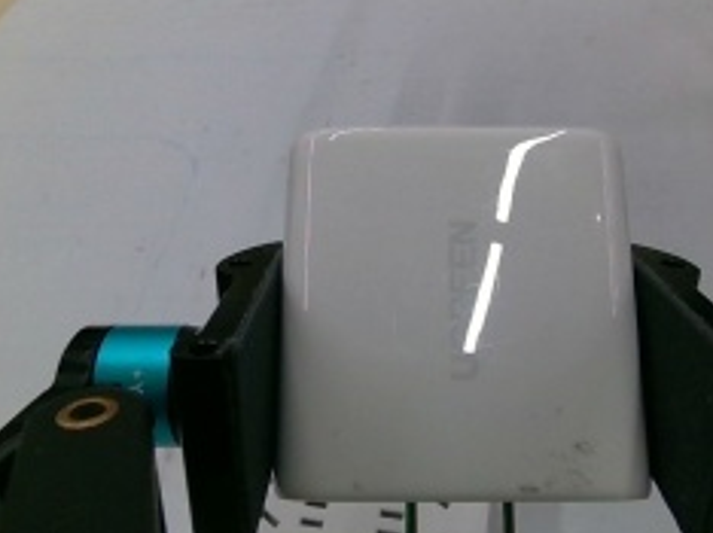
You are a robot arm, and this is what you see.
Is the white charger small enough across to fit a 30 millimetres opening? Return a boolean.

False

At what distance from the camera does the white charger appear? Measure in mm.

75 millimetres

